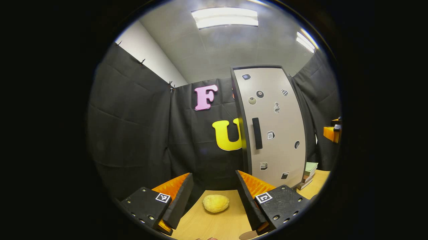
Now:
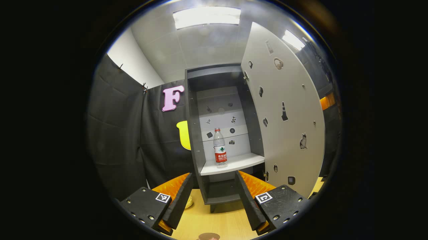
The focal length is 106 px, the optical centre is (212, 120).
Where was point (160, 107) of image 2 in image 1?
[192, 105]
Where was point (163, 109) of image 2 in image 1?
[196, 108]
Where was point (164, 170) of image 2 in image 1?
[194, 172]
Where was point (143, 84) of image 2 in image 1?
[170, 83]
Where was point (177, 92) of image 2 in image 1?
[210, 91]
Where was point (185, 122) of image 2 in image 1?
[223, 121]
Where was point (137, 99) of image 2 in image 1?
[163, 97]
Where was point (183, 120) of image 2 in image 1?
[219, 119]
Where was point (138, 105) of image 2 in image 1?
[166, 104]
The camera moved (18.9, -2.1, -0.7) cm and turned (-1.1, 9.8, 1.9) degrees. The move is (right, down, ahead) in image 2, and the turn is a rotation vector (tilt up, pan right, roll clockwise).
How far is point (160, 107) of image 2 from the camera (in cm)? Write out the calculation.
Match in image 1: (192, 105)
Lens distortion: too large to triangulate
Depth ~ 118.9 cm
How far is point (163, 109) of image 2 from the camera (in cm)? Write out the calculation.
Match in image 1: (196, 108)
Lens distortion: too large to triangulate
Depth ~ 118.0 cm
